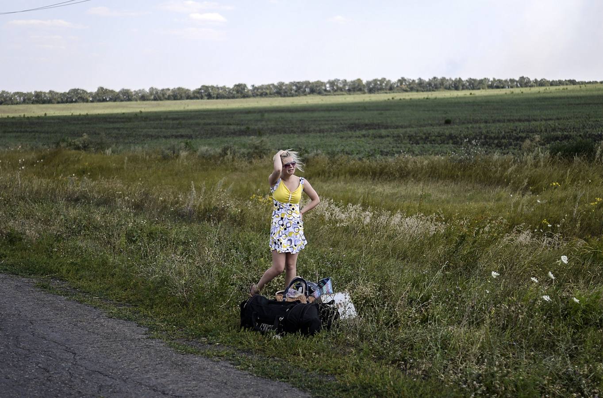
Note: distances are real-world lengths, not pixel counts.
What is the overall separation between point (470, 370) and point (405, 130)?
4194cm

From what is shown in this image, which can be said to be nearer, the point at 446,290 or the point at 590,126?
the point at 446,290

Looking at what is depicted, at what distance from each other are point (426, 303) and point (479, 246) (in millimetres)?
2997

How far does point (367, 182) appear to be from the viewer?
59.1 ft

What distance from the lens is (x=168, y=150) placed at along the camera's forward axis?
82.4ft

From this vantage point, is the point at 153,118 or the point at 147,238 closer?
the point at 147,238

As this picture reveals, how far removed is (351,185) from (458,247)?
9.01 m

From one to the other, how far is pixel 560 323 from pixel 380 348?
214cm

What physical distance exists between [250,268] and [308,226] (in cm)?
308

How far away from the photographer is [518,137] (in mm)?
32438

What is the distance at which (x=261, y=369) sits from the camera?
4.70m

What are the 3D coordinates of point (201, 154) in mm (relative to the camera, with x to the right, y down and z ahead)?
(-4499, -1992, 23734)

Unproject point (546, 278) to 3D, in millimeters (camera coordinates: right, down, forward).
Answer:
(3579, 1162, 7750)

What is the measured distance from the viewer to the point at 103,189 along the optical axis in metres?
14.3

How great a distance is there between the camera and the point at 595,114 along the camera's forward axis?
41781 millimetres

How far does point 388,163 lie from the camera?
64.8ft

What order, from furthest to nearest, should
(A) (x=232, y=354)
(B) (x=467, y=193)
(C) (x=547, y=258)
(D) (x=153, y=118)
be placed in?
(D) (x=153, y=118)
(B) (x=467, y=193)
(C) (x=547, y=258)
(A) (x=232, y=354)

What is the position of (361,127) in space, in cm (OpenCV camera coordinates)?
(581, -695, 5156)

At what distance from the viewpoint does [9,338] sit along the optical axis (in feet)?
17.5

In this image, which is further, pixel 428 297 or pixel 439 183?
pixel 439 183

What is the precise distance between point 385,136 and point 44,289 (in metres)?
35.2

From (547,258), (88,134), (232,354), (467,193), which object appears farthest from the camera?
(88,134)

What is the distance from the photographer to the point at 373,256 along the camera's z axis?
332 inches
